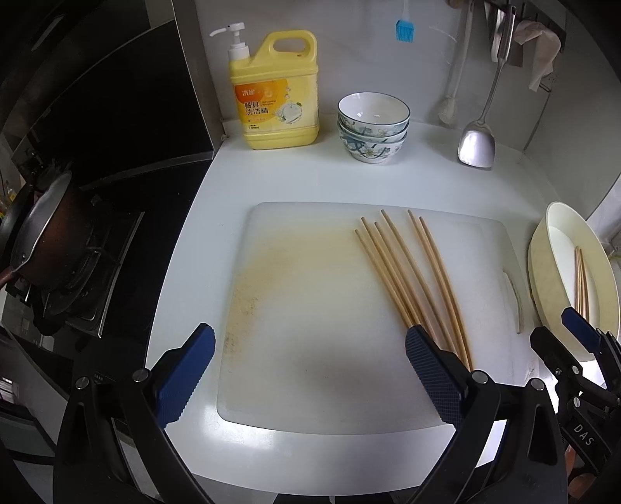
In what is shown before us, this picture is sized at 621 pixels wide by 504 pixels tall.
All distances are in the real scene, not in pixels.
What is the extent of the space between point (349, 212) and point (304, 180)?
4.10 inches

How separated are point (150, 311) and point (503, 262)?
501mm

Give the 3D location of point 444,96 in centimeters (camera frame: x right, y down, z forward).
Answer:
(27.4, -33.5, 34.4)

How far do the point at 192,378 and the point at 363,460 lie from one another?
7.71 inches

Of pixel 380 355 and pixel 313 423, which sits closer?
pixel 313 423

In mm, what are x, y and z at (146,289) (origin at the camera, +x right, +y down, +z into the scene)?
(-231, 43, 276)

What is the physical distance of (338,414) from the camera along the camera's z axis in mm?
190

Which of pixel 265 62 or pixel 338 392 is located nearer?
pixel 338 392

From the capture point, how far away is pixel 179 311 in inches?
10.23

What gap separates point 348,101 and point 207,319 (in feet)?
1.305

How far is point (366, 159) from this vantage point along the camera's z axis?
14.57 inches

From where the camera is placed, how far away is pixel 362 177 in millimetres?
365

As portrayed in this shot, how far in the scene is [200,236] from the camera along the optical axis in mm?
317

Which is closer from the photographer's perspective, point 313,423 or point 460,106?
point 313,423

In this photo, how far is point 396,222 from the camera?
0.973 ft

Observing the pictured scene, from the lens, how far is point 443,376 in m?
0.072

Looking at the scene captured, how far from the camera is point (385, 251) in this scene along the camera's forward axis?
27.4cm
